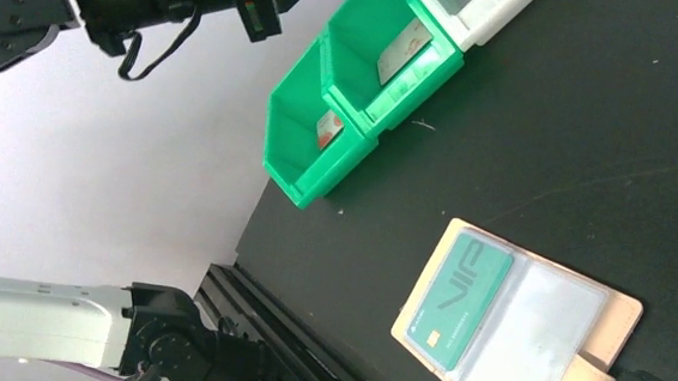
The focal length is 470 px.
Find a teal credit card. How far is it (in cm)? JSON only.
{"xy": [468, 279], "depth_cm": 32.5}
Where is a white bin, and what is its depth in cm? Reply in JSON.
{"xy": [471, 10], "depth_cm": 39.4}
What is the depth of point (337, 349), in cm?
43.2
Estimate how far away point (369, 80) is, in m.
0.533
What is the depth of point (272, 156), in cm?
53.3
